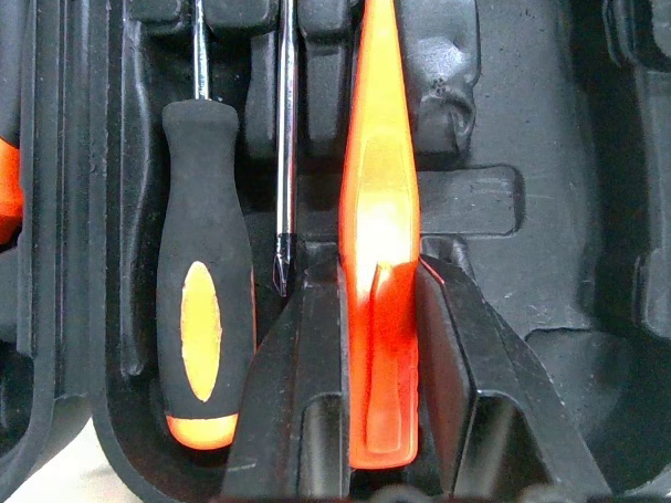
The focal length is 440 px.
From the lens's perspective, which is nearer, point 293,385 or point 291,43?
point 293,385

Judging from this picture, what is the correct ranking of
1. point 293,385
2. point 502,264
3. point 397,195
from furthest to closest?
point 502,264 > point 397,195 > point 293,385

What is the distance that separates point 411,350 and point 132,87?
0.284 ft

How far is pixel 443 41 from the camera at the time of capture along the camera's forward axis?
9.8 centimetres

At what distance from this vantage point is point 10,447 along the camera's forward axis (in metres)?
0.10

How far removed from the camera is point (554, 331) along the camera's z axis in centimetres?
11.0

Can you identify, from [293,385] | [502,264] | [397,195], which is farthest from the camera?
[502,264]

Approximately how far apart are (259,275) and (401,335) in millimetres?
43

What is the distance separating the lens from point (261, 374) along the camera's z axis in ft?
0.21

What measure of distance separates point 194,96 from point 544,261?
96 millimetres

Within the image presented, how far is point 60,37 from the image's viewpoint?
3.85 inches

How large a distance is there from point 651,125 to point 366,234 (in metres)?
0.07

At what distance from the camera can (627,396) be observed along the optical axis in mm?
102

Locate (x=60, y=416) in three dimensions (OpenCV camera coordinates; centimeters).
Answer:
(-6.2, 3.7, 9.8)

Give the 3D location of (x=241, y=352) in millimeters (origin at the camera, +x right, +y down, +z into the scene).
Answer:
(-21, 23, 99)

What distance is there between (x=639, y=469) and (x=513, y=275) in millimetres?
49

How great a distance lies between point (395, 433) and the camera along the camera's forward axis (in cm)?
9.0

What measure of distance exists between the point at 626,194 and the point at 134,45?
0.12 m

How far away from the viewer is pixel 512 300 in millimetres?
112

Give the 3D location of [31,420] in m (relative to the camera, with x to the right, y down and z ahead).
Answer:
(-0.068, 0.038, 0.098)

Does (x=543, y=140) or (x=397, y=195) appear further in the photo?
(x=543, y=140)

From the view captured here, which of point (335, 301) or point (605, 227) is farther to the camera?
point (605, 227)

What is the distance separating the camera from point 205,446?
0.325ft
